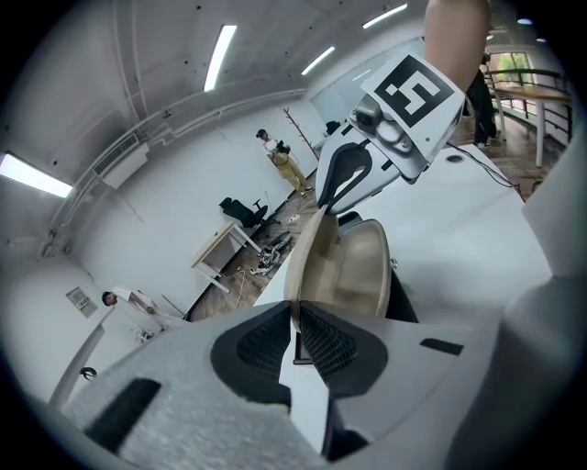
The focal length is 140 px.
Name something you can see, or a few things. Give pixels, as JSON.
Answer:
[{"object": "hollow shell", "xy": [359, 271]}, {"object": "raised beige lid", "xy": [307, 257]}]

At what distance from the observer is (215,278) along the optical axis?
9.072 ft

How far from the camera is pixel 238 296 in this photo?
187.2 centimetres

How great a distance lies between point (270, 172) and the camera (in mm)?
3561

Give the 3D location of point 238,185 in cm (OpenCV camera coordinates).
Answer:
(-134.0, -116.1, 312.5)

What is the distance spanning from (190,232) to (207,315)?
170.3 cm

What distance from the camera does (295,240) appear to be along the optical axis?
83.12 inches

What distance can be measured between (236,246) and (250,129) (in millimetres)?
3131

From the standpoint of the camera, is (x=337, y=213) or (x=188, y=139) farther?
(x=188, y=139)

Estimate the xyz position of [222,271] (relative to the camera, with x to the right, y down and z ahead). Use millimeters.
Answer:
(-1648, 861, 2912)

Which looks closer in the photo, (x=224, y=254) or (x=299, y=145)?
(x=224, y=254)

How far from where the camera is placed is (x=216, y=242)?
6.819 ft

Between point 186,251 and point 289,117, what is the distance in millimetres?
3346

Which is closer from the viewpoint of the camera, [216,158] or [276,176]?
[216,158]

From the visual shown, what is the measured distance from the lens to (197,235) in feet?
8.657

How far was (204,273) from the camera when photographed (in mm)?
1859

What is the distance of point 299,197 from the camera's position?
3.490 meters

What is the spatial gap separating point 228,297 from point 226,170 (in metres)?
2.758
